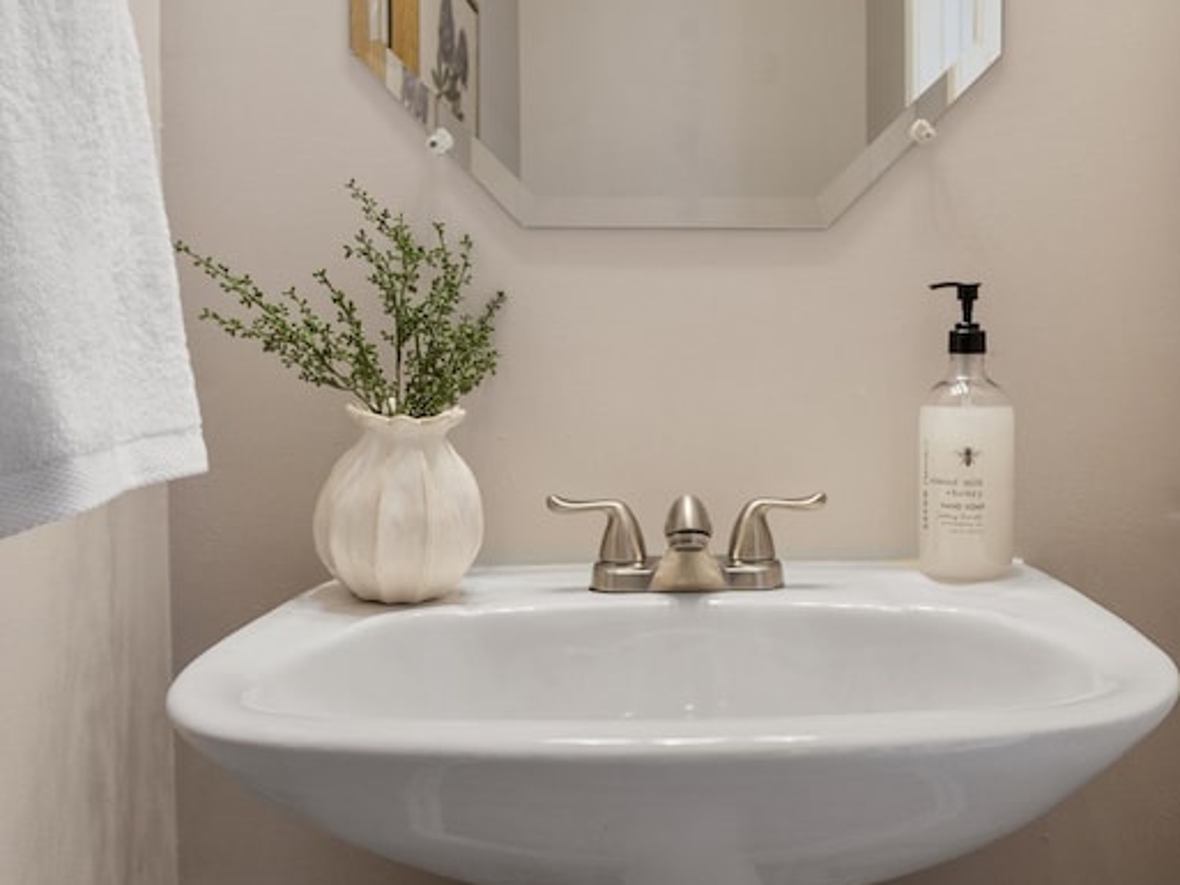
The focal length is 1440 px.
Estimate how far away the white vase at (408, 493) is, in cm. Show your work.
Edges: (398, 415), (398, 605)
Actual size ≈ 13.8 cm
Apparent size = 605 − 415 = 190 px
Depth = focal length × actual size / apparent size = 1440 × 13.8 / 190 = 104.6 cm
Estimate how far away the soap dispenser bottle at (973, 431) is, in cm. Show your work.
Edges: (967, 282), (965, 583)
Actual size ≈ 23.1 cm
Apparent size = √((967 − 965)² + (583 − 282)²) = 301 px
Depth = focal length × actual size / apparent size = 1440 × 23.1 / 301 = 110.5 cm
